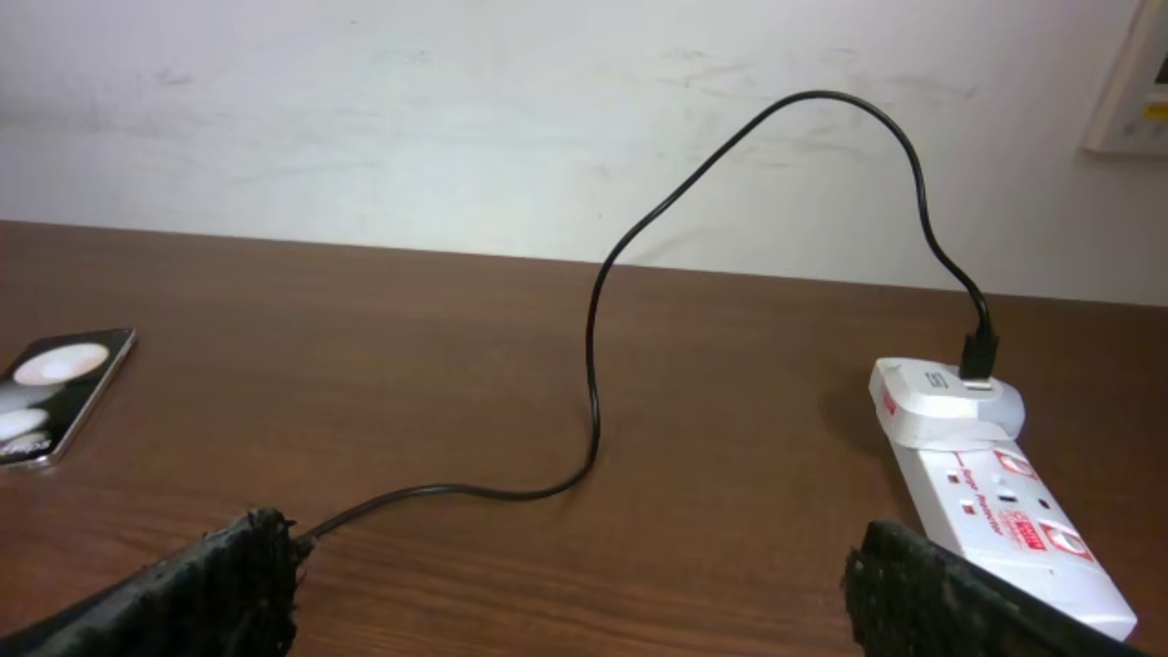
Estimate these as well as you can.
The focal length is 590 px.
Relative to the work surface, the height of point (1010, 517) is 3 centimetres.
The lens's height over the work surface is 25 centimetres.
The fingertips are 17 centimetres off the work surface.
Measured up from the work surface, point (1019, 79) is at 20 centimetres.
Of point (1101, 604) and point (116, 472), point (116, 472) is lower.
